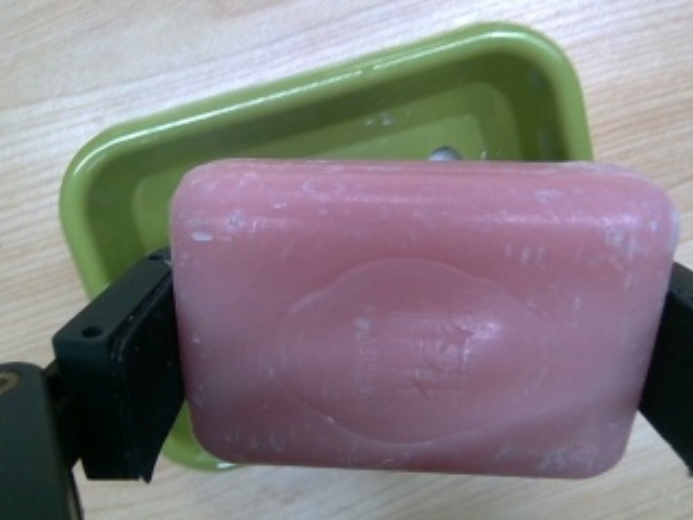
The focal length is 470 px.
In this photo, of the green soap dish at (468, 94) and the pink soap bar at (421, 300), the one closer to the camera is the pink soap bar.
The physical width of the pink soap bar at (421, 300) comes out to 1.9 in.
The distance of the pink soap bar at (421, 300) from the green soap dish at (468, 94) is about 3.3 in.
